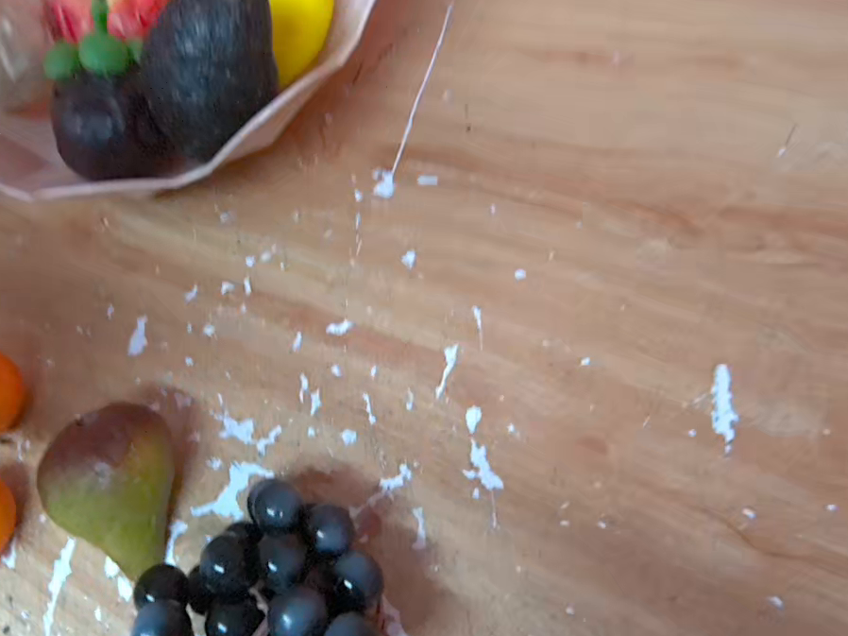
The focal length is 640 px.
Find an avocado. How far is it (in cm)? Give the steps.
Position in the image: (209, 49)
Opposite edges: (155, 112), (268, 3)
Apparent size = sqrt((268 - 155)^2 + (112 - 3)^2) = 157 px
Actual size ≈ 6.2 cm
Distance from the camera = focal length * actual size / apparent size = 640 * 6.2 / 157 = 25.3 cm
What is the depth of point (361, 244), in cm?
30.8
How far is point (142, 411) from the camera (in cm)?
25.9
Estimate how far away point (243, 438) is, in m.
0.280
